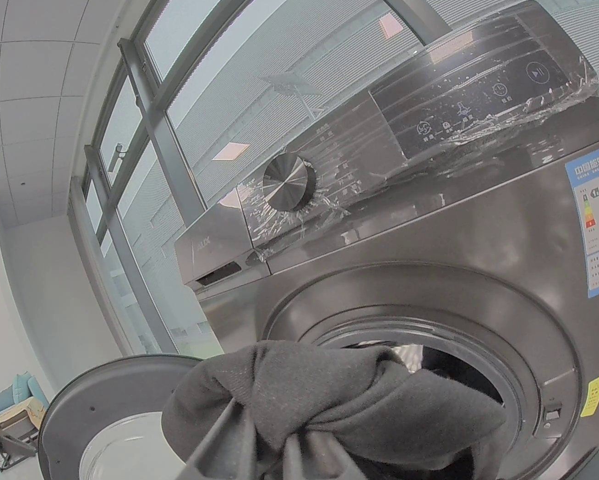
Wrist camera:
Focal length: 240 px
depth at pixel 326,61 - 35.4 in
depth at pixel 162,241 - 73.5 in
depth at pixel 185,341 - 82.3 in
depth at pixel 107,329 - 103.2 in
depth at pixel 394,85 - 7.1 in
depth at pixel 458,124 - 6.1 in
